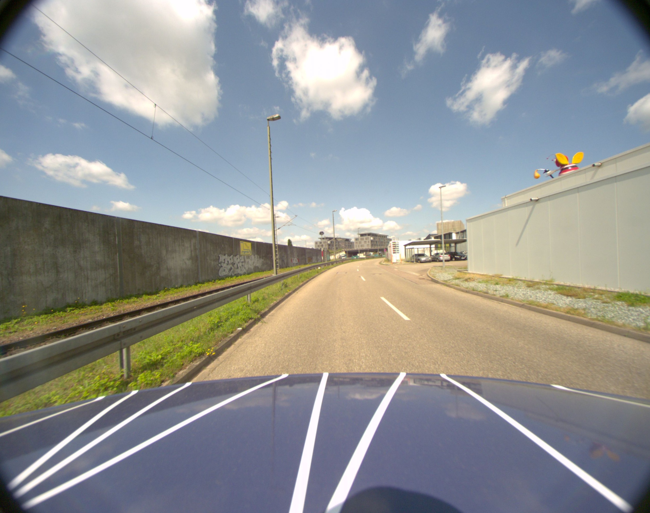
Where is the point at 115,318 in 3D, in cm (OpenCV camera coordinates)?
(-740, 208, 803)

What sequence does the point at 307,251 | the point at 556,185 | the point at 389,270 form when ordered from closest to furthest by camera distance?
1. the point at 556,185
2. the point at 389,270
3. the point at 307,251

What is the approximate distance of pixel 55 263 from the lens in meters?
8.64

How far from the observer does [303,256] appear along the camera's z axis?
49.7 m

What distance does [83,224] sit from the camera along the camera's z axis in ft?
31.7

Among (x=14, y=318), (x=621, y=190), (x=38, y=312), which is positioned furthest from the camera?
(x=38, y=312)

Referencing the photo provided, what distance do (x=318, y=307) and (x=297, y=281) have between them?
16.1 ft

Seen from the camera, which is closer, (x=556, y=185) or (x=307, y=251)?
(x=556, y=185)

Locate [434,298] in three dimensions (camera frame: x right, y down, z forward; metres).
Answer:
(4.12, 1.51, 8.66)

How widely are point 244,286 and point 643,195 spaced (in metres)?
17.4

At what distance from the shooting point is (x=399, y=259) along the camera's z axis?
36369 mm

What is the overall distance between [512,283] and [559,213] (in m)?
3.03

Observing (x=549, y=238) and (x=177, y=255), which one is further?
(x=177, y=255)

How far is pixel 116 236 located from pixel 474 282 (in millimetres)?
17392

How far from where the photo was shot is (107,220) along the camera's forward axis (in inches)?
420

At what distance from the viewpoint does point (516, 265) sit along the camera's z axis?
32.8 feet

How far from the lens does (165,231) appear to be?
14064mm

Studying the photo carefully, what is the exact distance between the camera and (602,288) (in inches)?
262

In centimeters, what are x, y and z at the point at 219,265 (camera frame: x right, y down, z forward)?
(-937, 59, 2005)

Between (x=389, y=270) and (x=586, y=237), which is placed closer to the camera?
(x=586, y=237)

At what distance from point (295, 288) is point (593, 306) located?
9802mm

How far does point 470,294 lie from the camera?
8841mm

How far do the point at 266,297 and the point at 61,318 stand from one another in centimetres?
727
